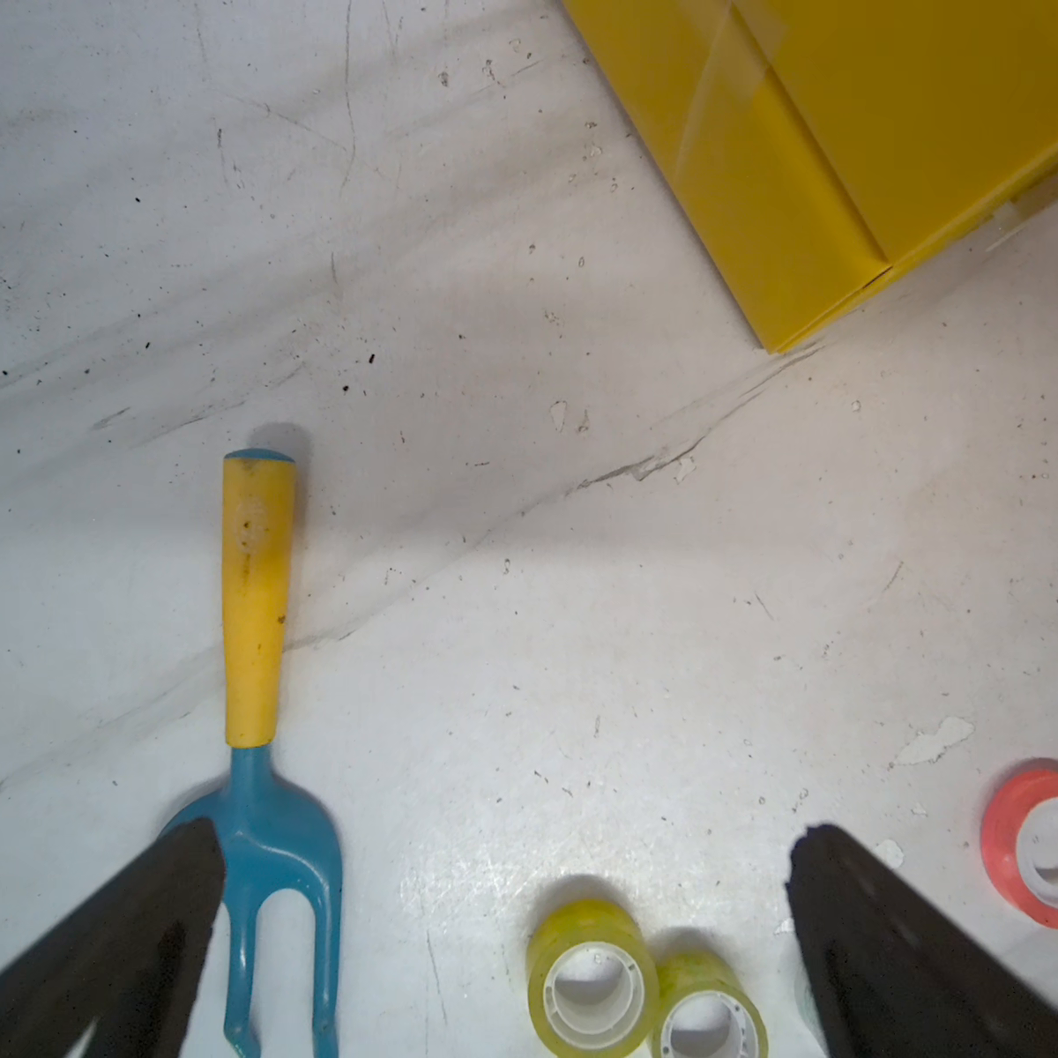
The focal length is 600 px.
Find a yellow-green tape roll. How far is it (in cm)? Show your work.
Location: (712, 1023)
Edge pixels: (660, 1005), (754, 1005)
Apparent size = 754 − 660 = 94 px
Real size ≈ 3.4 cm
Distance = focal length × real size ÷ apparent size = 600 × 3.4 ÷ 94 = 21.7 cm
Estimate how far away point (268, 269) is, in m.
0.246
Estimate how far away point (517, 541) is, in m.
0.241
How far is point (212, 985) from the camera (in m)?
0.222
